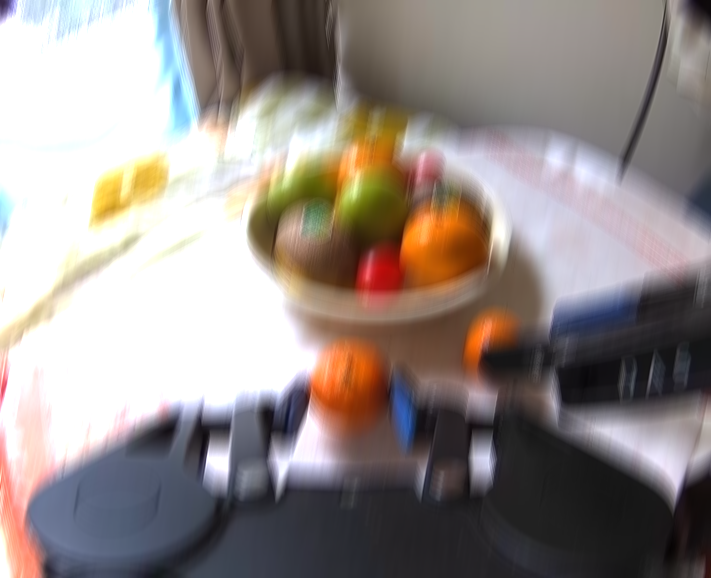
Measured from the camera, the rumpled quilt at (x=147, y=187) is 0.67 m away.
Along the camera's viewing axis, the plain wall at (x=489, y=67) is 0.71 m out.
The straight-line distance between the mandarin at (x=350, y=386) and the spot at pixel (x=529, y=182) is 0.35 m.
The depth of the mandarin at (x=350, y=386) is 0.14 m.
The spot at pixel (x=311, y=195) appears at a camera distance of 0.24 m.
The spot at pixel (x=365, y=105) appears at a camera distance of 1.20 m.
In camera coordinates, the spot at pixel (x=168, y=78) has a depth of 0.96 m.
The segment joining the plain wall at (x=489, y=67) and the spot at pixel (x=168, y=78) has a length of 1.21 m.
